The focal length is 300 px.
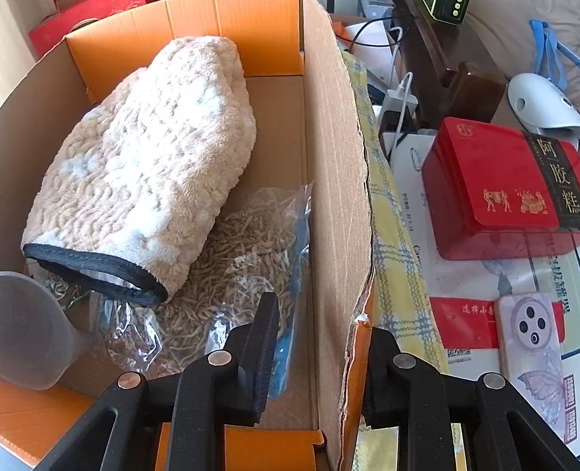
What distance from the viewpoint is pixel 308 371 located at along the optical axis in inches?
5.43

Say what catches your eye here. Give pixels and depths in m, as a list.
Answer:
- phone [537, 355]: 0.192 m
- red tin [508, 188]: 0.204 m
- mitt [154, 164]: 0.154 m

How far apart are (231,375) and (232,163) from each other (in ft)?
0.36

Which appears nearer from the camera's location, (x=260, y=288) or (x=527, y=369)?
(x=260, y=288)

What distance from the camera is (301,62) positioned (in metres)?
0.23

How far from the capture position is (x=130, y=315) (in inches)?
5.74

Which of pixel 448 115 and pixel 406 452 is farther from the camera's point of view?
pixel 448 115

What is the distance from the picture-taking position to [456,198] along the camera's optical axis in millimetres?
222

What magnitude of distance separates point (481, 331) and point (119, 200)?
293 mm

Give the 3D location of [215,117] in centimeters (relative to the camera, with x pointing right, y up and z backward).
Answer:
(-4.3, 6.6, -15.6)

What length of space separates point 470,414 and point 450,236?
0.20m

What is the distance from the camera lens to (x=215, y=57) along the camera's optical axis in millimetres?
172

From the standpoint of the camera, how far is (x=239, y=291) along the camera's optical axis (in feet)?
0.49

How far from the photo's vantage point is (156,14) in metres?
0.18

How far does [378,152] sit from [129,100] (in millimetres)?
197

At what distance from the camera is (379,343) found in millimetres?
84

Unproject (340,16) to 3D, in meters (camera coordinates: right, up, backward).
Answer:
(0.114, 0.529, -0.584)

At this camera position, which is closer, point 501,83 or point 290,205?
point 290,205
